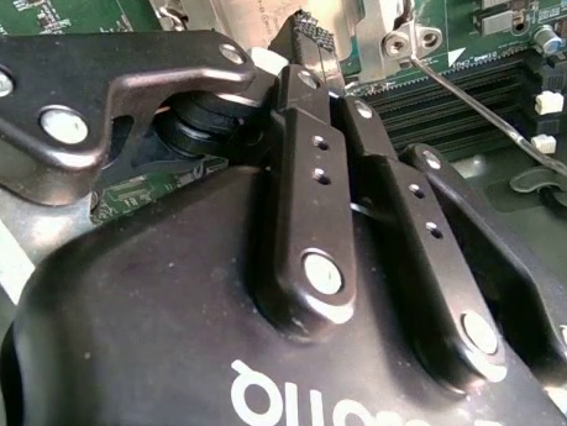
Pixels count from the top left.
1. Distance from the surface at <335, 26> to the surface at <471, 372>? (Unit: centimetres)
Roughly 13.2 cm.
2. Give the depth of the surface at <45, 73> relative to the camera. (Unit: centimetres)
Roughly 7.3 cm.
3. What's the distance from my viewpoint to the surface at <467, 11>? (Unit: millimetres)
Roughly 175 mm.
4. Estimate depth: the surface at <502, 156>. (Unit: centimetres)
Roughly 22.3 cm.
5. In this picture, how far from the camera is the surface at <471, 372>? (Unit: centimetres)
Roughly 6.5 cm.
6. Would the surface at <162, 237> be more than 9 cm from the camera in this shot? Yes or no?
No.
